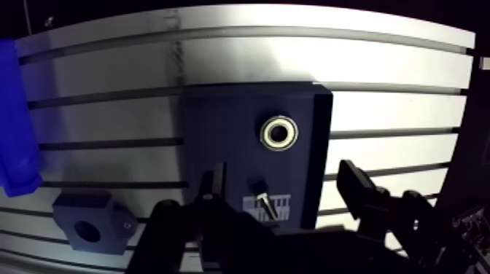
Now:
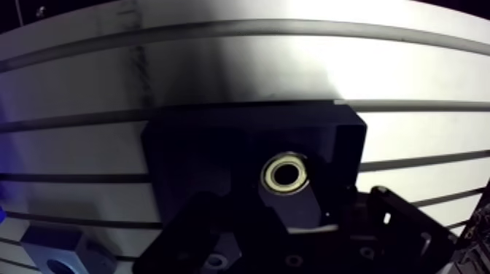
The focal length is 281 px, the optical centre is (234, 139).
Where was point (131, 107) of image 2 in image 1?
[168, 85]
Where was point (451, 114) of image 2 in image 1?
[406, 95]
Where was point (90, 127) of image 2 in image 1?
[134, 100]
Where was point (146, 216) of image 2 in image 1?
[171, 176]
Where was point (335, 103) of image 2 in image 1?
[313, 83]
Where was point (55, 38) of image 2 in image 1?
[112, 32]
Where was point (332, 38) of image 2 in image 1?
[308, 38]
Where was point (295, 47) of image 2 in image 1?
[284, 44]
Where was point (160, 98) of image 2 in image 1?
[189, 78]
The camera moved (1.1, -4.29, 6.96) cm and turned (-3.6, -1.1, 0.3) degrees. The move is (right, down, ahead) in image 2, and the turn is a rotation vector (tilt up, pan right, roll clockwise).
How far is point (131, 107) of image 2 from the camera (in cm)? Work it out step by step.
In image 1: (168, 85)
Lens distortion: too large to triangulate
Estimated depth ≈ 16.9 cm
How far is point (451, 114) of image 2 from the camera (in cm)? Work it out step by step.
In image 1: (406, 95)
Lens distortion: too large to triangulate
Estimated depth ≈ 17.3 cm
